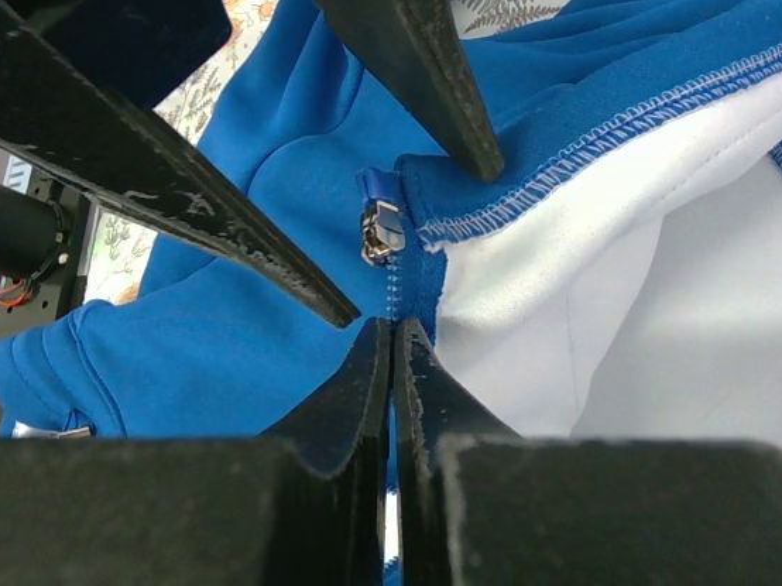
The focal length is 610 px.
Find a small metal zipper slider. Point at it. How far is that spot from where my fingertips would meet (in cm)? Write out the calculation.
Where the fingertips would meet: pixel (393, 329), depth ~ 14.9 cm
Small metal zipper slider: pixel (384, 243), depth ~ 14.0 cm
Forward = object depth - fingertip depth = 14.0 - 14.9 = -0.9 cm
Right of the fingertips ~ -0.2 cm
Down from the fingertips ~ -2.1 cm
Total distance = sqrt(forward**2 + right**2 + down**2) = sqrt((-0.9)**2 + (-0.2)**2 + (-2.1)**2) = 2.3 cm
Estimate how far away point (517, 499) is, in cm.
3.2
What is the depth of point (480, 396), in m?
0.17
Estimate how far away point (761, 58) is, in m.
0.16
